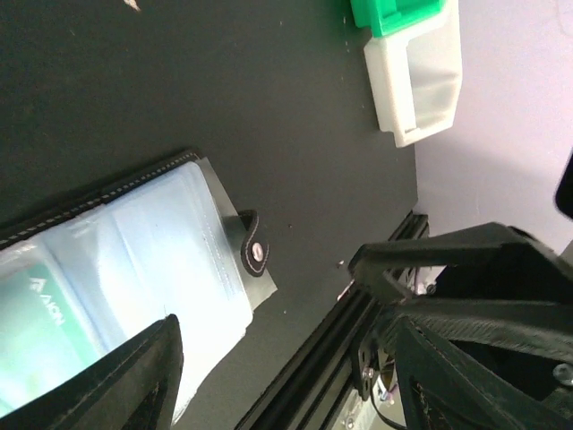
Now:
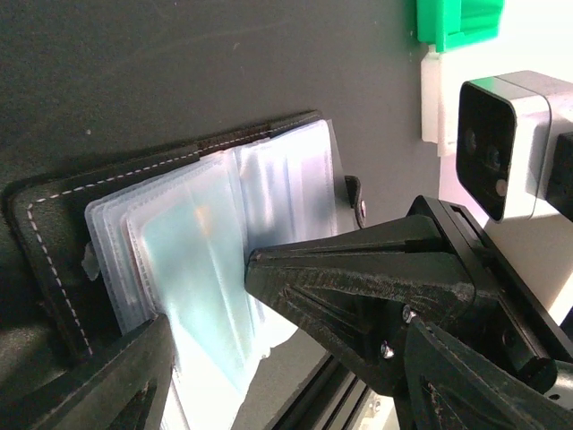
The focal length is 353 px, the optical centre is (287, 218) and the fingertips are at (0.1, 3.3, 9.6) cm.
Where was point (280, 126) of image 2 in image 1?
[122, 186]
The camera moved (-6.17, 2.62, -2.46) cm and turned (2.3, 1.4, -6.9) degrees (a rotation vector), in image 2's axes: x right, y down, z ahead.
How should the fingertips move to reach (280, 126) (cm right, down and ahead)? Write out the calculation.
Match in image 1: (122, 186)
Lens distortion: small
Without the rotation = (122, 186) rotated by (-2.3, -1.4, 6.9) degrees = (116, 180)
Shift in x = 116 - 280 = -164 px
Pixels from centre = 116 - 287 = -171 px
Depth = (focal length * move right - pixels from centre * move ahead) / shift = (353 * (-6.17) - (-171) * (-2.46)) / (-164) = (-2178.01 - 420.66) / (-164) = -2598.67 / (-164) = 15.8 cm
Right of the camera = (x - centre x) * depth / focal length = (280 - 287) * 15.8 / 353 = -0.3 cm
Down from the camera = (y - centre y) * depth / focal length = (126 - 218) * 15.8 / 353 = -4.1 cm
From the fingertips = (right, down, depth) - fingertips = (-0.3, -4.1, 15.8) - (0.1, 3.3, 9.6) = (-0.4, -7.4, 6.2) cm
Would the fingertips close on that exact spot? no
